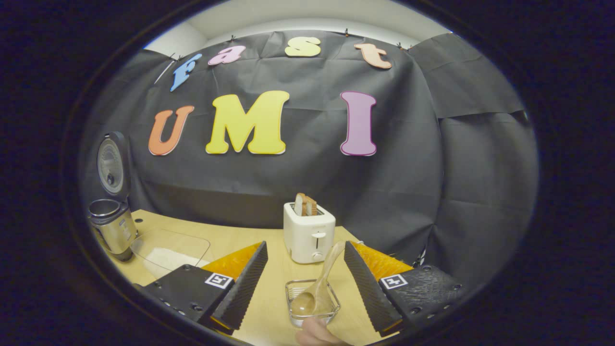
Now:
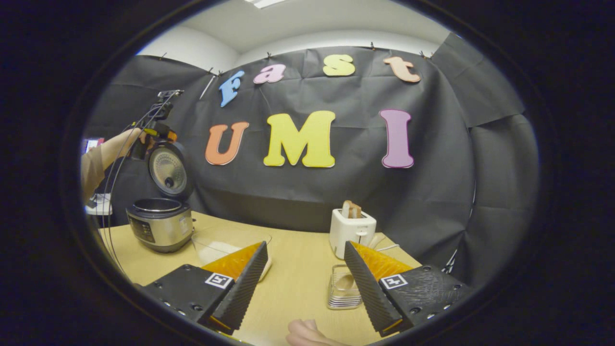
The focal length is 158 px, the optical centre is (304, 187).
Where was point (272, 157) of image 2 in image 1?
[215, 143]
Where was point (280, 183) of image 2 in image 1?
[223, 173]
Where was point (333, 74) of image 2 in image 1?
[295, 55]
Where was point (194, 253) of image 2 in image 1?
[141, 260]
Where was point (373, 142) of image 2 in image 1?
[330, 127]
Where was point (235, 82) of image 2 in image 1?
[190, 65]
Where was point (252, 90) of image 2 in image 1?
[204, 71]
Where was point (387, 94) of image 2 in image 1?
[352, 77]
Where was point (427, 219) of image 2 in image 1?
[392, 211]
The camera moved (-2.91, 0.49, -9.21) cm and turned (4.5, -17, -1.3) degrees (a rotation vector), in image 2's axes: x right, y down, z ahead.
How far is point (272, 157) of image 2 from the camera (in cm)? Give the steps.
Same point in image 1: (215, 143)
Lens distortion: too large to triangulate
Depth ≈ 74.8 cm
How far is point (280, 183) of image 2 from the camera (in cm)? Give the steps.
Same point in image 1: (223, 173)
Lens distortion: too large to triangulate
Depth ≈ 73.4 cm
